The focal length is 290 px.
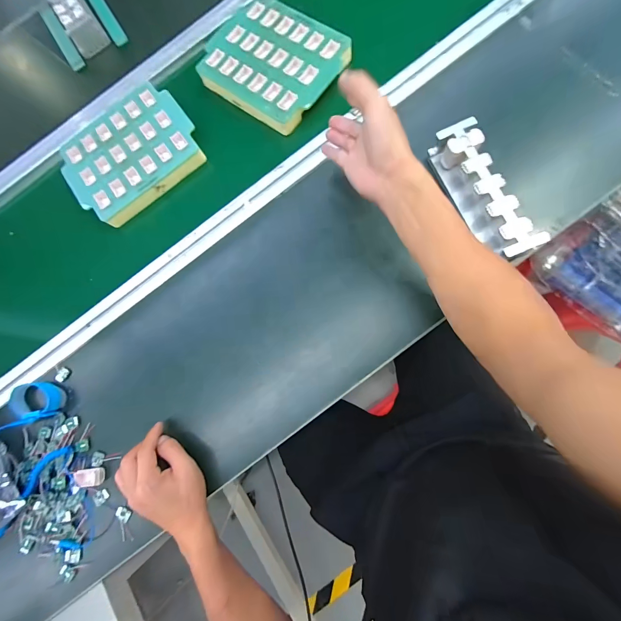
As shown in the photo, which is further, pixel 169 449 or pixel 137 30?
pixel 137 30

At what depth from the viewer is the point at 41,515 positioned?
40.8 cm

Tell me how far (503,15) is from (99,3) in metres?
0.743

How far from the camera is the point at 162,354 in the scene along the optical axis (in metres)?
0.475

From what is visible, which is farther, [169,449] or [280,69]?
[280,69]

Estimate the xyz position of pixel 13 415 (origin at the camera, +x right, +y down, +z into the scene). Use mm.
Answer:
(-450, 158, 443)

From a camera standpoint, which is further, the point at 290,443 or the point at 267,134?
the point at 290,443

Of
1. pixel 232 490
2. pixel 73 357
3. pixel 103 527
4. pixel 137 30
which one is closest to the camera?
pixel 103 527

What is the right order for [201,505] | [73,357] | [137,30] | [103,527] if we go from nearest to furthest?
1. [201,505]
2. [103,527]
3. [73,357]
4. [137,30]

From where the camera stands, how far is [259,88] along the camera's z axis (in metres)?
0.479

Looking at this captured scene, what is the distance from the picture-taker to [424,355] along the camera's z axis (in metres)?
0.501

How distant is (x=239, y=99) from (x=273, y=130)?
0.249 ft

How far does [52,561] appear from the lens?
410mm

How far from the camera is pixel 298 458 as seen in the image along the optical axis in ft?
1.876

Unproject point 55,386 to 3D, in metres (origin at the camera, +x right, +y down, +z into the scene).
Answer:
(-0.390, 0.115, 0.447)

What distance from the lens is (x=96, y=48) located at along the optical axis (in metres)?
0.569

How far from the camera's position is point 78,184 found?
496mm

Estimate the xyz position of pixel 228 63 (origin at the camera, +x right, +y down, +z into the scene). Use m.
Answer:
(-0.139, -0.417, 0.493)

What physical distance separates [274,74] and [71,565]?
0.785 m

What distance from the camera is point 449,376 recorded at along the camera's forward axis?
48.3 cm

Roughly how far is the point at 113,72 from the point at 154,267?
0.460 metres

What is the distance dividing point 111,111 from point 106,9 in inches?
10.14

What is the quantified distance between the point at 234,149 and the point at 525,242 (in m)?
0.463
